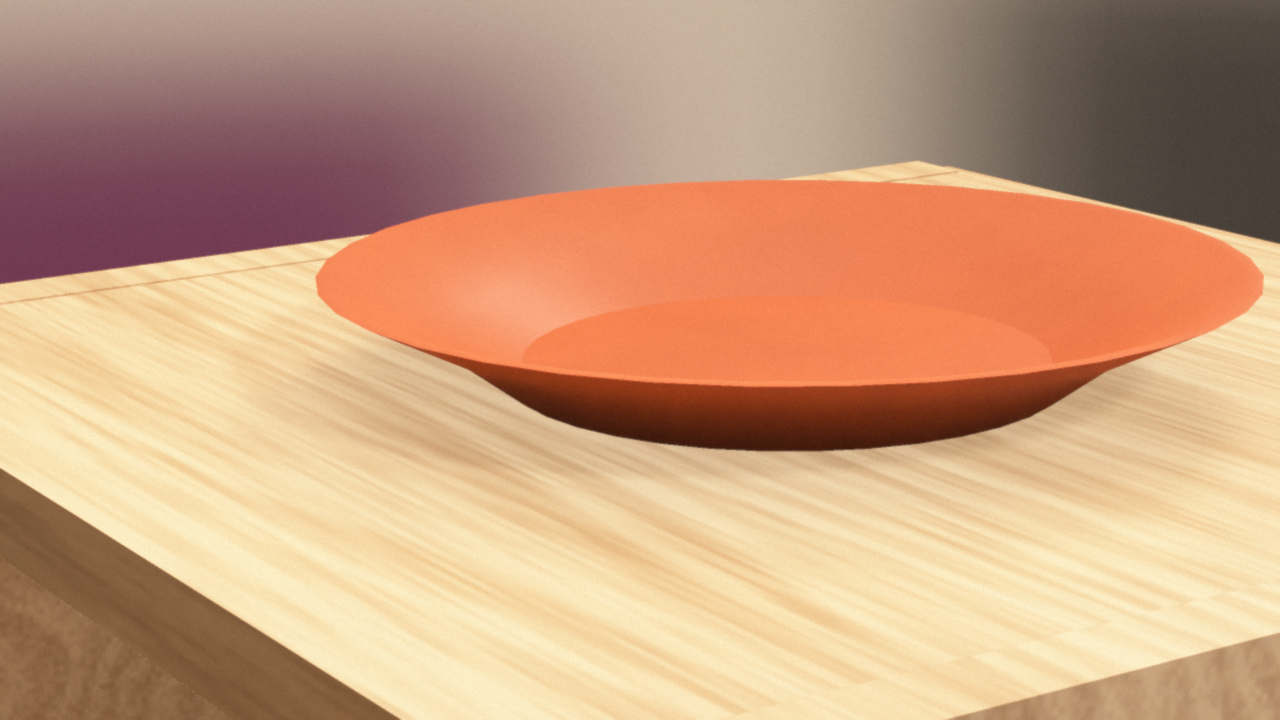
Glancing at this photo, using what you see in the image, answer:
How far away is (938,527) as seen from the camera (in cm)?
48.0

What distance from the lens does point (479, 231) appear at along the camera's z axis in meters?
0.622

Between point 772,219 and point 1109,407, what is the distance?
118mm

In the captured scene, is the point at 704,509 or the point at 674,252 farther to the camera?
the point at 674,252

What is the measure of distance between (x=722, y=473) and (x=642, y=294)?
0.377 feet

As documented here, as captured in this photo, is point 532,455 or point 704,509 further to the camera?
point 532,455

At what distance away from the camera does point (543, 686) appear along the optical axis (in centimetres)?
41.1

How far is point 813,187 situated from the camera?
653 mm

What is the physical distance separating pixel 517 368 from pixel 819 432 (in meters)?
0.055

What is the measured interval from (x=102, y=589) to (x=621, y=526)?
8.6 centimetres

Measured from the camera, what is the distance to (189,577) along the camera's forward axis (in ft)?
1.505

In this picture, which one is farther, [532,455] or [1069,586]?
[532,455]

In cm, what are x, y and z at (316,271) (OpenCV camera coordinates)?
(-7.3, -2.0, 67.1)

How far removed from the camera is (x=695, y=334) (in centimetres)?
59.2

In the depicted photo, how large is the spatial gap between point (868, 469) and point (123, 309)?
197mm

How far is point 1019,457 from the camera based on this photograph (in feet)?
1.701

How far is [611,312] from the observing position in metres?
0.611

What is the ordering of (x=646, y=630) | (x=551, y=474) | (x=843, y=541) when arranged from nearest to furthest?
(x=646, y=630) < (x=843, y=541) < (x=551, y=474)

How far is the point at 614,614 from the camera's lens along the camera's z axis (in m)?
0.440

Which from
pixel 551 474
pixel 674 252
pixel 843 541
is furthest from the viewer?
pixel 674 252

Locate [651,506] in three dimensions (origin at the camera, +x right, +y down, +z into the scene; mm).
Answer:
(2, 24, 492)

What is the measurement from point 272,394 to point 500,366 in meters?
0.080

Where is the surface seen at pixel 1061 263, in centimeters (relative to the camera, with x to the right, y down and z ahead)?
(8.7, -2.0, 61.0)
